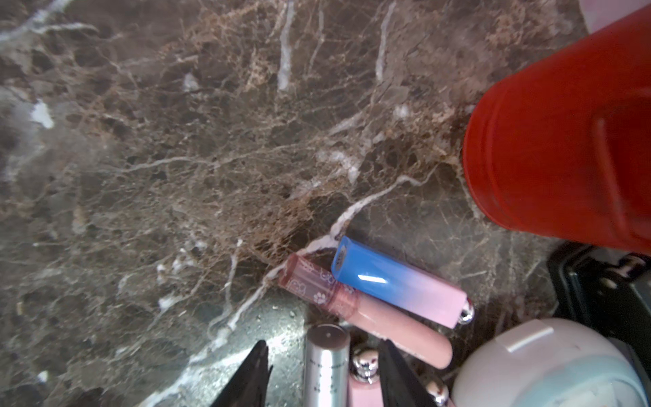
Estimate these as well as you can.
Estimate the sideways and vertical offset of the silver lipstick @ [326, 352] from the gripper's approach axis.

Move 0.1 cm to the right and 2.3 cm down.

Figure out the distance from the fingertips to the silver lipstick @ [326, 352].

2.4 cm in a straight line.

